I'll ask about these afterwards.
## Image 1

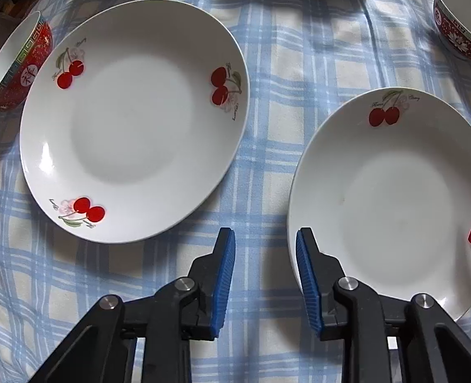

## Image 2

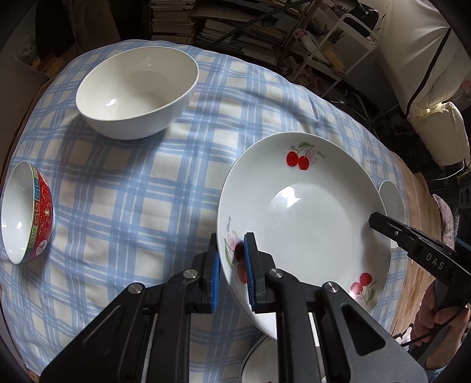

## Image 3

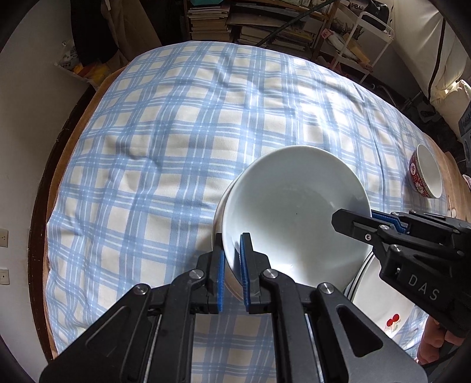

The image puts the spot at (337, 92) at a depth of 26.4 centimetres.
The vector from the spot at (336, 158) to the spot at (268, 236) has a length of 8.1 centimetres.
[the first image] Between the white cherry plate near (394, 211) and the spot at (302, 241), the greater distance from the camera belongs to the white cherry plate near (394, 211).
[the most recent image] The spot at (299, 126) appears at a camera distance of 22.5 centimetres.
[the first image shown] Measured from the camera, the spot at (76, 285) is 16.3 centimetres away.
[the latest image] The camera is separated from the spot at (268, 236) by 14.2 centimetres.
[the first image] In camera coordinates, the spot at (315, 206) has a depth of 15.0 centimetres.
